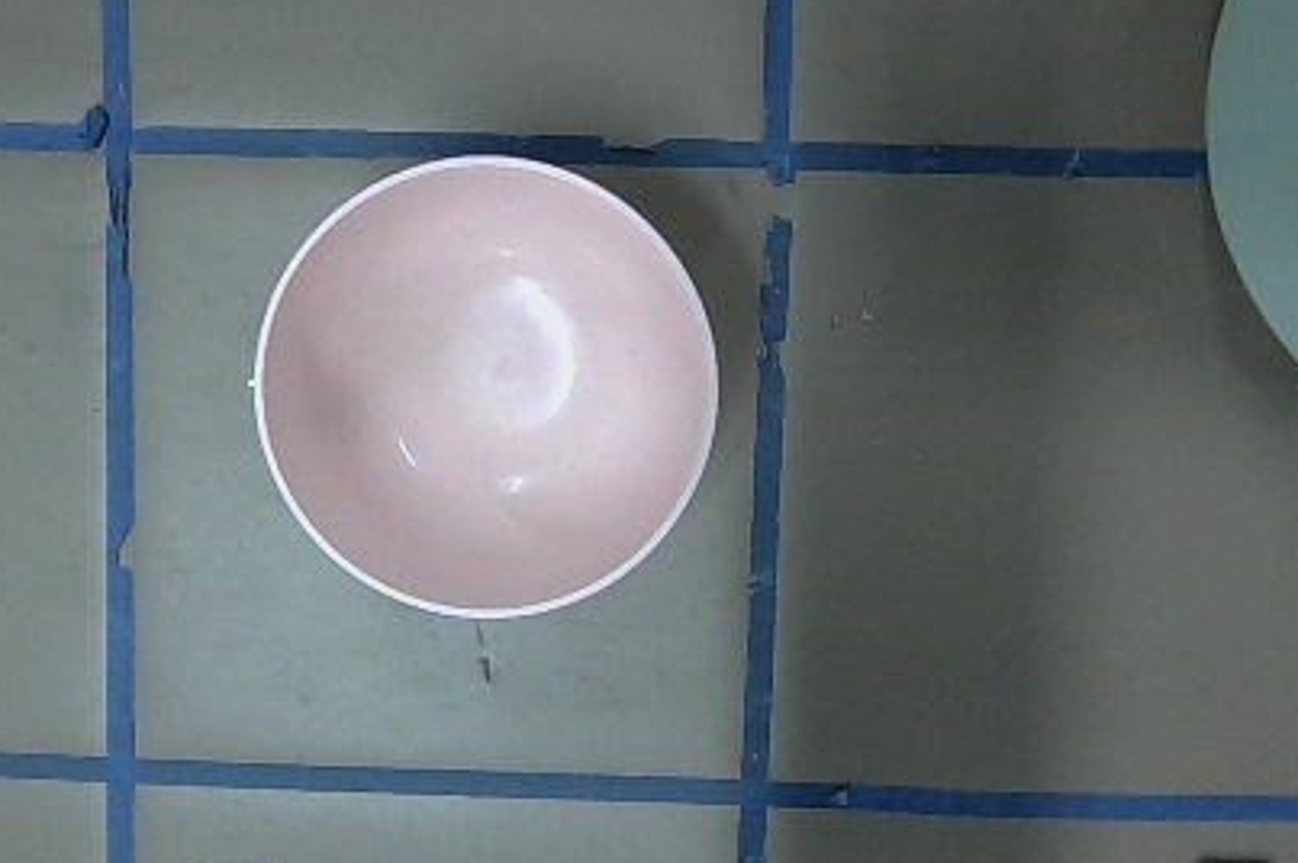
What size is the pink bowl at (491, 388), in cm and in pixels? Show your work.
Real size: about 14.7 cm
Edge pixels: (325, 226), (648, 550)
Apparent size = sqrt((648 - 325)^2 + (550 - 226)^2) = 457 px
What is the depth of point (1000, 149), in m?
0.532
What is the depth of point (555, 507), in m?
0.529
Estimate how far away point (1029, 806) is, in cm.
55.8
